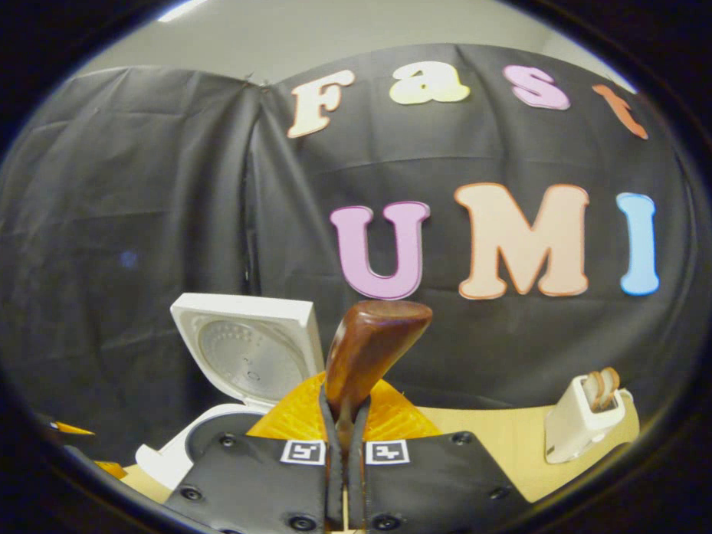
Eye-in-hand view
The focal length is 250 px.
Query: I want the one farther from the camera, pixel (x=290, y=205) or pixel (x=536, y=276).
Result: pixel (x=290, y=205)
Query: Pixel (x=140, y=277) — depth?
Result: 53.4 cm
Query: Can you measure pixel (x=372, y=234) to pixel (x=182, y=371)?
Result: 80.6 cm
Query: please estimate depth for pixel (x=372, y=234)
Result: 66.3 cm
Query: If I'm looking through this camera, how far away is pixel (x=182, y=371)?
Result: 60.4 cm
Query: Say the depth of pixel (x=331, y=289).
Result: 72.3 cm
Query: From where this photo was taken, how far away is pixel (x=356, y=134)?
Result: 65.2 cm
